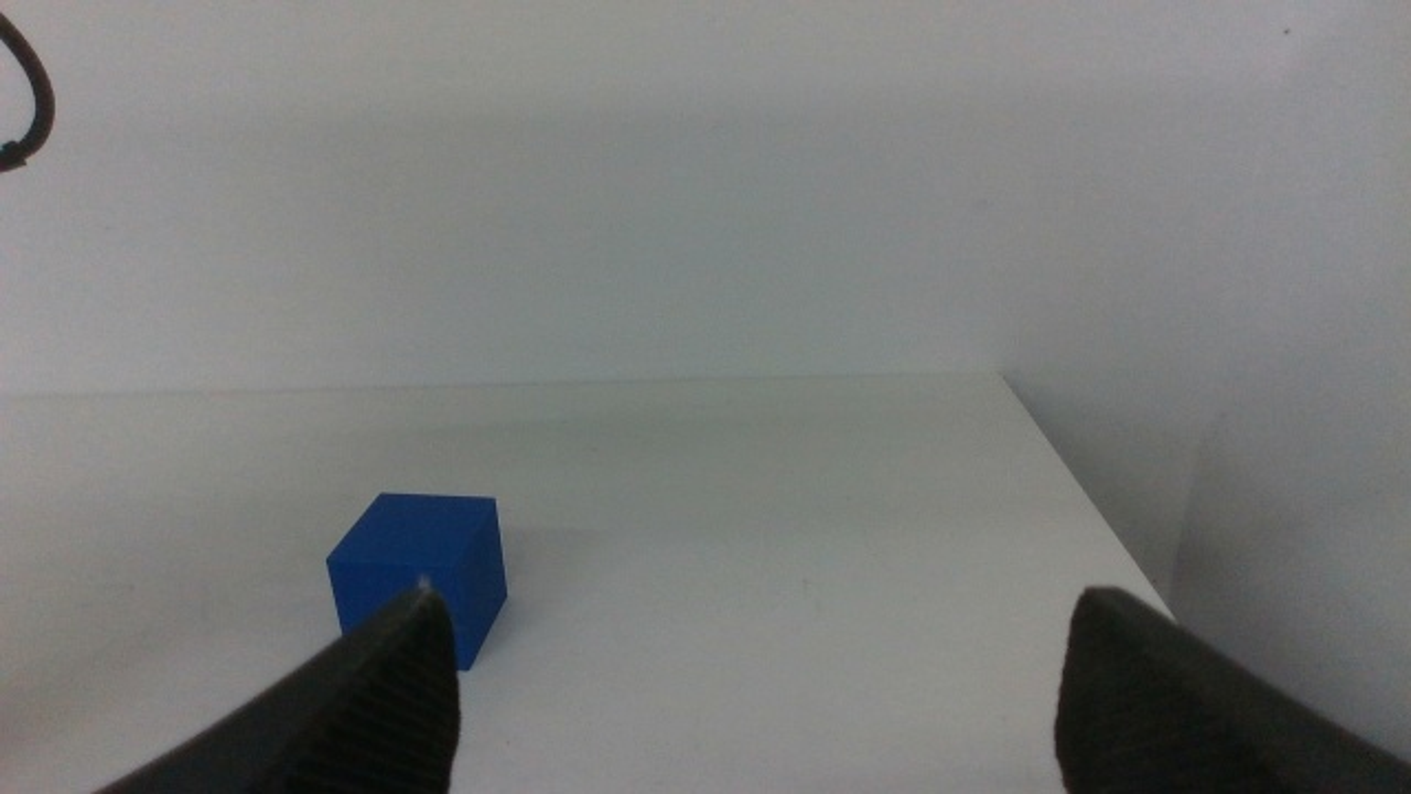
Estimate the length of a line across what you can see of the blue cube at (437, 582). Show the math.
Actual size ≈ 7.2 cm
Endpoints: (331, 582), (505, 582)
Apparent size = 505 - 331 = 174 px
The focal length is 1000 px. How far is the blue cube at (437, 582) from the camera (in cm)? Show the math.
Depth = focal length * actual size / apparent size = 1000 * 7.2 / 174 = 41.4 cm
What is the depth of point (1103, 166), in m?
0.613
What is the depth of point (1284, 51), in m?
0.586
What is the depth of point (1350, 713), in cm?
53.2
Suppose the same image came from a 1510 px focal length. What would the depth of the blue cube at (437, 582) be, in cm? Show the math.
Depth = focal length * actual size / apparent size = 1510 * 7.2 / 174 = 62.5 cm
